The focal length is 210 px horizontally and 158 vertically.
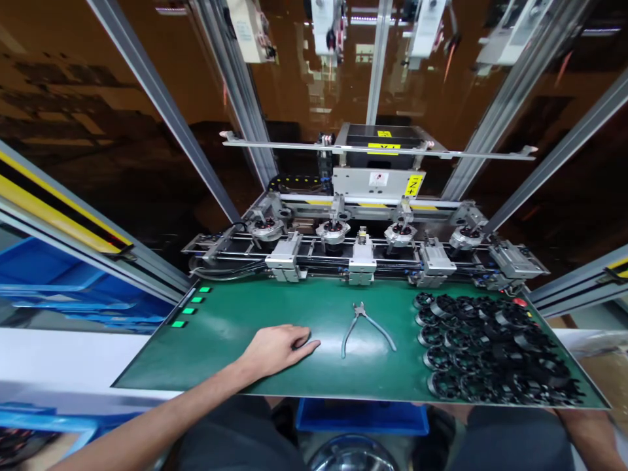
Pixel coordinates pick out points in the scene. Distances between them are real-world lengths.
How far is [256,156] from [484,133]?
1.052 metres

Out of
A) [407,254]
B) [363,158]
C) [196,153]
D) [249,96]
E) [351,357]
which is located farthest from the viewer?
[249,96]

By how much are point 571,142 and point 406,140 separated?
1.541 feet

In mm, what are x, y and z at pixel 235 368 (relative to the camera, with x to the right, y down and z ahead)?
(-136, 318, 395)

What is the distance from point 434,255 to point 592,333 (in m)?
0.573

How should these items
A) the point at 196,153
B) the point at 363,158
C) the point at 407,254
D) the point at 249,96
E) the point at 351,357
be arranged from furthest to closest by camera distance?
the point at 249,96
the point at 196,153
the point at 407,254
the point at 363,158
the point at 351,357

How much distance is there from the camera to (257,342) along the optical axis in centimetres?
43.4

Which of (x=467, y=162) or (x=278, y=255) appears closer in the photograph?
(x=278, y=255)

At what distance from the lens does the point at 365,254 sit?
1.510 feet

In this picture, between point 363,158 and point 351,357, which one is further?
point 363,158

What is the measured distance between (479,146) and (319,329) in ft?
3.791

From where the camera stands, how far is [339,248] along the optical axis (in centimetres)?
64.7

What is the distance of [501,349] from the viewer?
0.332 meters

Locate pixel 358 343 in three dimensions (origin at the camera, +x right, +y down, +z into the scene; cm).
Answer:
(10.1, 31.9, 43.9)

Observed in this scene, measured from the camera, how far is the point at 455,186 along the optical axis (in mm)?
1022

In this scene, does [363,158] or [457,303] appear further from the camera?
[363,158]

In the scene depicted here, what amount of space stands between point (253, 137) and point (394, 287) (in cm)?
103.1

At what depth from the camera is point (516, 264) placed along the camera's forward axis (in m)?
0.392

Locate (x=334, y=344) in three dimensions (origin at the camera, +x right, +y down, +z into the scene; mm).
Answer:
(48, 319, 443)

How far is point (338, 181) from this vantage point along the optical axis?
57.7 cm

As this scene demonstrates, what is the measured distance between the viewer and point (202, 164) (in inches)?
29.09

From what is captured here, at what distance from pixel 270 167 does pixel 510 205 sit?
1.120 meters

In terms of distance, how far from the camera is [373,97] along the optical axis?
0.767 m
